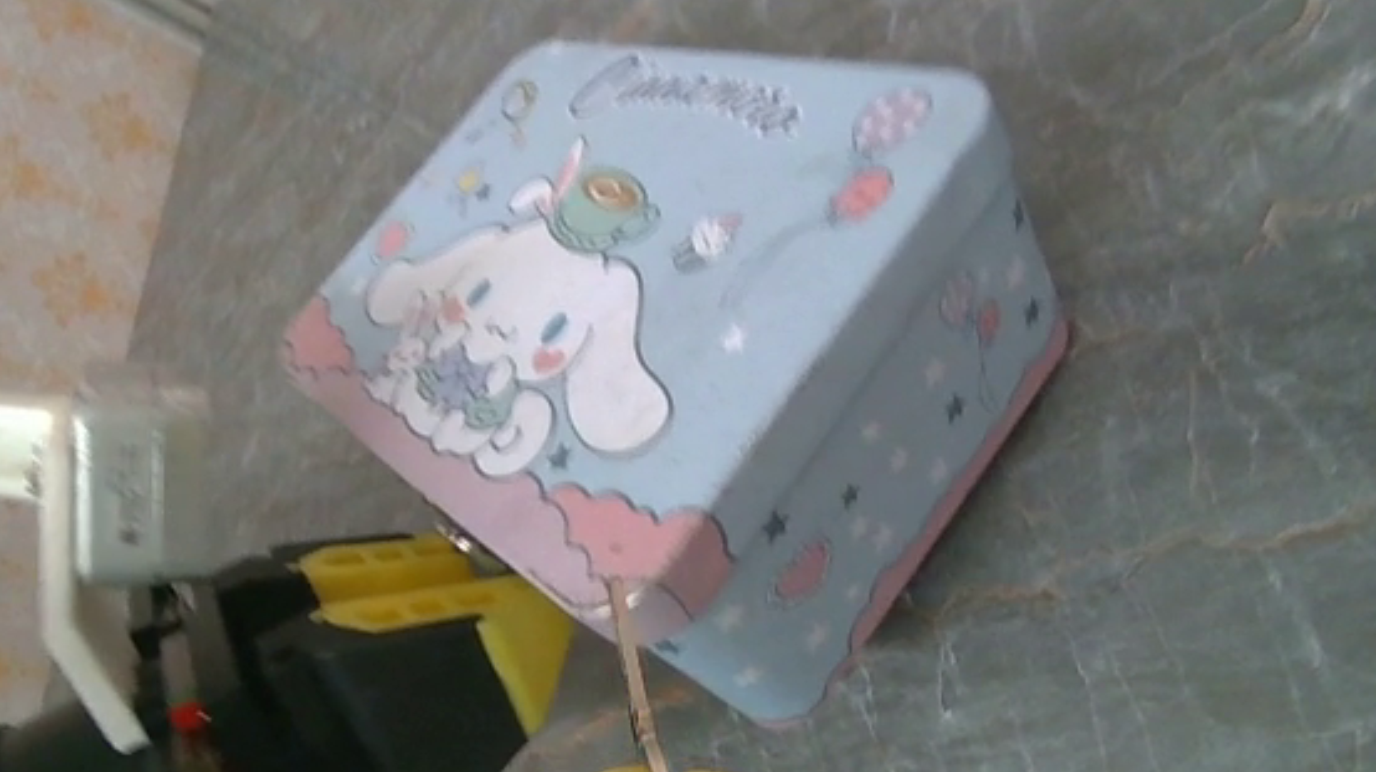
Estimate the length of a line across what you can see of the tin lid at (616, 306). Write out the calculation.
True span ≈ 12.7 cm
Endpoints: (460, 522), (796, 60)
Span in pixels = √((796 - 460)² + (522 - 60)²) = 571 px
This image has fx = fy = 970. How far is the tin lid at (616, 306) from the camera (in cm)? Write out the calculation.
Depth = focal length × true span / span in pixels = 970 × 12.7 / 571 = 21.6 cm
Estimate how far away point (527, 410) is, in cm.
20.7
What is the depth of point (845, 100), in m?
0.204
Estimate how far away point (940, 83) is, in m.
0.191
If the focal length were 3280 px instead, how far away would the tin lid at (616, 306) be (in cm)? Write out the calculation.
Depth = focal length × true span / span in pixels = 3280 × 12.7 / 571 = 73.0 cm
